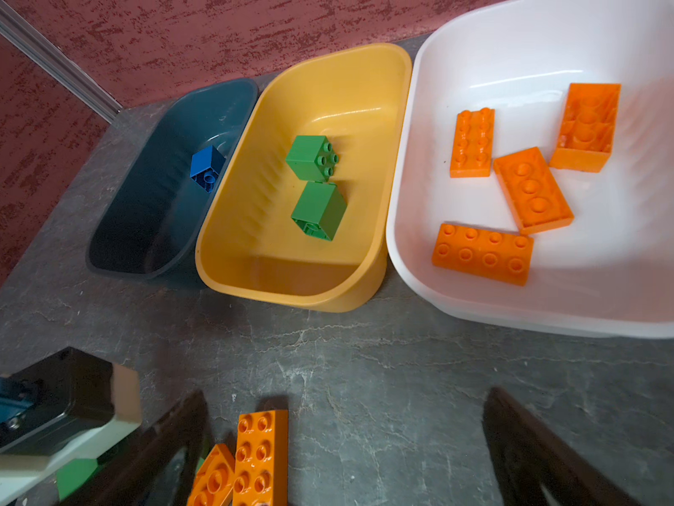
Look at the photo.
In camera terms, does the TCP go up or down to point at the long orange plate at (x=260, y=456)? Down
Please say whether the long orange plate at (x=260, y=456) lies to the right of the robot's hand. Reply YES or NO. NO
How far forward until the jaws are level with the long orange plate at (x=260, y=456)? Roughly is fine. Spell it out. Fifty-three millimetres
